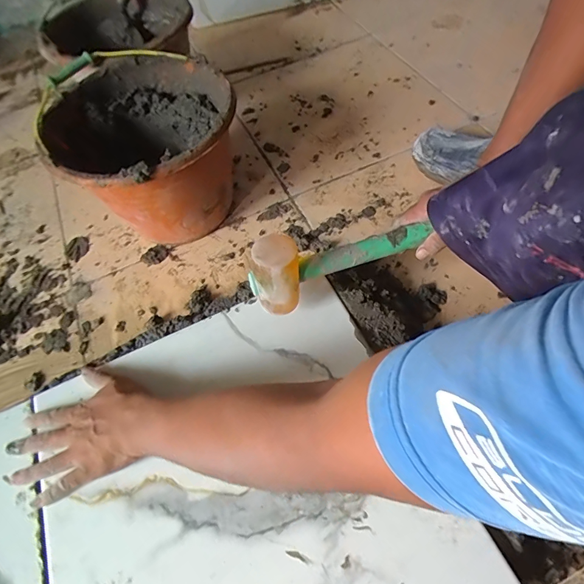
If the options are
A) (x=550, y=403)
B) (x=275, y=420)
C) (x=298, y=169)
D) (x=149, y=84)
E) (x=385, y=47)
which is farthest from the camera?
(x=385, y=47)

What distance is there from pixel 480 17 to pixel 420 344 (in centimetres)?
108.5

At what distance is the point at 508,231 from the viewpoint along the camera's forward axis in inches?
7.72

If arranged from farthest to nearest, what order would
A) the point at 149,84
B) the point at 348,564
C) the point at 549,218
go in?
the point at 149,84
the point at 348,564
the point at 549,218

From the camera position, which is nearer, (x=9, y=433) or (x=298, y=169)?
(x=9, y=433)

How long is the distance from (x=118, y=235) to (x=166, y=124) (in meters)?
0.213

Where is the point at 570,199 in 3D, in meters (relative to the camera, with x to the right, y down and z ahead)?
(0.125, -0.042, 0.169)

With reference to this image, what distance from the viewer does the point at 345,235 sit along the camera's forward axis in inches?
24.34

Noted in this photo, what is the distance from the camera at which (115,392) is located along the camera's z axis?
0.413 m

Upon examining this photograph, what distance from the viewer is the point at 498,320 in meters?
0.158

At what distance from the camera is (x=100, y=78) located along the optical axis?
0.601m

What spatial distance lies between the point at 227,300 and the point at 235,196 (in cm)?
25.2

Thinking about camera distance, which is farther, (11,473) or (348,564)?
(11,473)

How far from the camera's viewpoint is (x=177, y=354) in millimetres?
465

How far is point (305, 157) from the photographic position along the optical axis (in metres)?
0.728

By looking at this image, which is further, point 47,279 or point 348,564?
point 47,279

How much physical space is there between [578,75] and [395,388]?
377 millimetres

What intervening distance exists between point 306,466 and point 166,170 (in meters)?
0.384

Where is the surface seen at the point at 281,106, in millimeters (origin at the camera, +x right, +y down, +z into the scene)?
(-23, -407, 822)

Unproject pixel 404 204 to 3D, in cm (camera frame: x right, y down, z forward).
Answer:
(19.3, -15.1, 64.4)

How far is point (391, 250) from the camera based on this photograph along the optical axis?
45.0cm

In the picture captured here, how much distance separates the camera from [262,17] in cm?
101.0

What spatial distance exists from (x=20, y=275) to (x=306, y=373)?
0.555 meters
